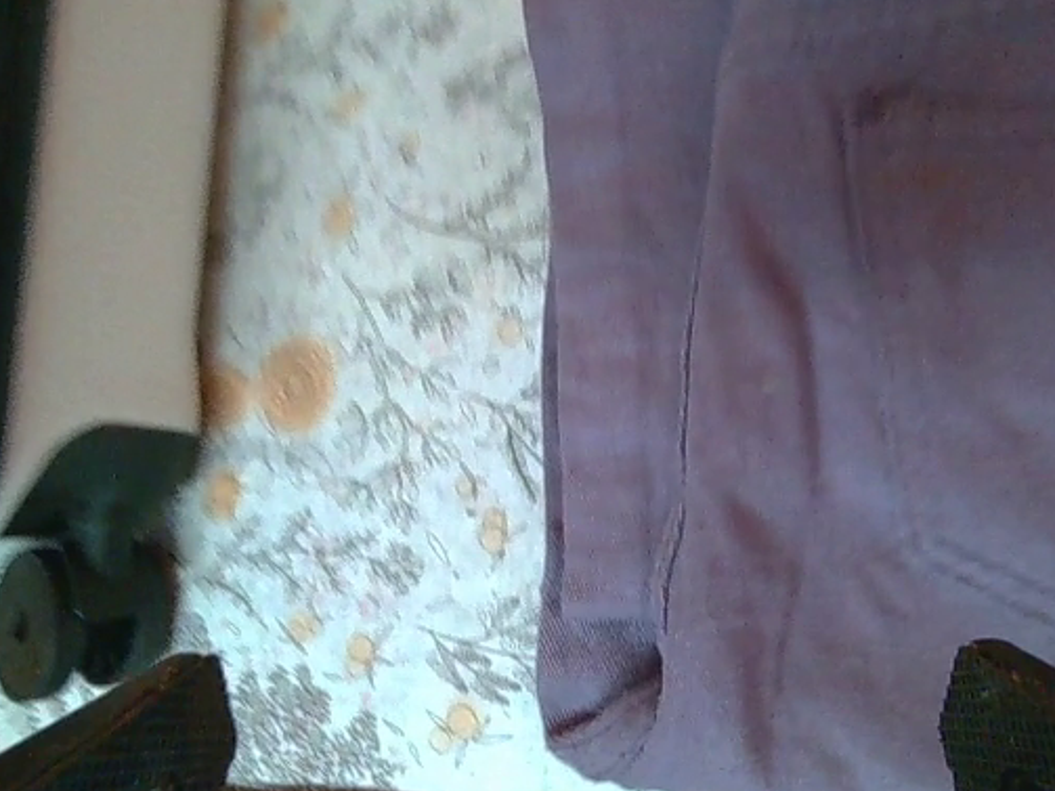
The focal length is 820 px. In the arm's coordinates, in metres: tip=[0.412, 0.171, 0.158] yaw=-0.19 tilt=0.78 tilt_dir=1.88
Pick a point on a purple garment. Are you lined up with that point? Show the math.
Purple garment: pixel (892, 307)
Where the gripper would land if lowered straight down: (787, 629)
Offset right in the picture: about 0.030 m
Offset up in the picture: about 0.076 m
Picture right, in the arm's axes = (cos(yaw), sin(yaw)) = (cos(-0.19), sin(-0.19)) = (0.982, -0.189)
Picture up, in the arm's axes = (-sin(yaw), cos(yaw)) = (0.189, 0.982)
Move = offset right * picture right + offset up * picture up = 0.030 * (0.982, -0.189) + 0.076 * (0.189, 0.982) = (0.044, 0.069) m
Goal = tip + move = (0.412, 0.171) + (0.044, 0.069) = (0.456, 0.240) m
Length of the move = sqrt(0.044^2 + 0.069^2) = 0.082 m
Lined up (within 0.02 m)? 0.082 >= 0.02, so no
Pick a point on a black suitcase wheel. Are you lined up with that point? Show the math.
Black suitcase wheel: pixel (34, 626)
Where the gripper would land if lowered straight down: (787, 629)
Offset right in the picture: about -0.268 m
Offset up in the picture: about -0.004 m
Picture right, in the arm's axes = (cos(yaw), sin(yaw)) = (cos(-0.19), sin(-0.19)) = (0.982, -0.189)
Picture up, in the arm's axes = (-sin(yaw), cos(yaw)) = (0.189, 0.982)
Move = offset right * picture right + offset up * picture up = -0.268 * (0.982, -0.189) + (-0.004) * (0.189, 0.982) = (-0.264, 0.047) m
Goal = tip + move = (0.412, 0.171) + (-0.264, 0.047) = (0.148, 0.218) m
Length of the move = sqrt((-0.264)^2 + 0.047^2) = 0.268 m
Lined up (within 0.02 m)? 0.268 >= 0.02, so no
